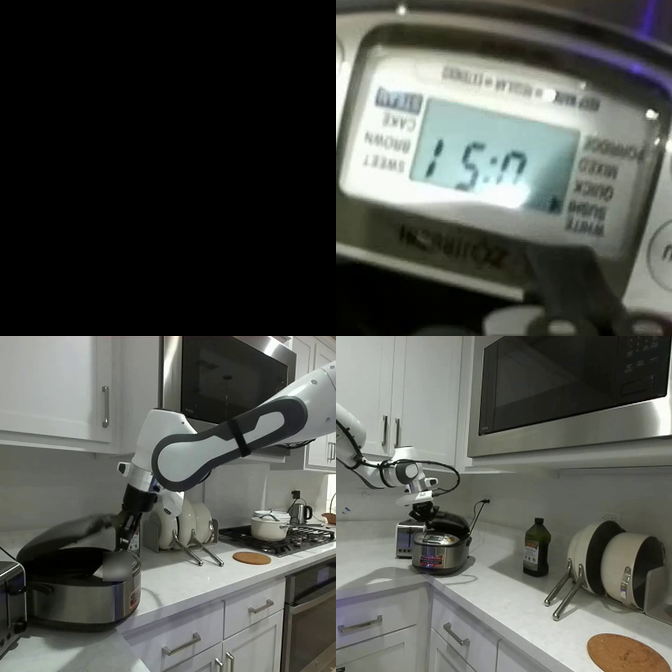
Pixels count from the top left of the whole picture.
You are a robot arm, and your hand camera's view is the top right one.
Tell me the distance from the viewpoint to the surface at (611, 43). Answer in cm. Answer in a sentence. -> Relative to the camera, the surface at (611, 43) sits at a depth of 19.3 cm.
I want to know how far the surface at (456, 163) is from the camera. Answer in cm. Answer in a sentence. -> Measured from the camera, the surface at (456, 163) is 19.4 cm away.
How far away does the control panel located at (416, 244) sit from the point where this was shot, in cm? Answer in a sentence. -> The control panel located at (416, 244) appears at a camera distance of 19.5 cm.
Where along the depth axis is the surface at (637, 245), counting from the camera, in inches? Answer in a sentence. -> The camera is separated from the surface at (637, 245) by 7.8 in.
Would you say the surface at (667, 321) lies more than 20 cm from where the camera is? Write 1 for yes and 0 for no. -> 0
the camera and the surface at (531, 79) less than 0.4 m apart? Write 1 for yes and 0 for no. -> 1
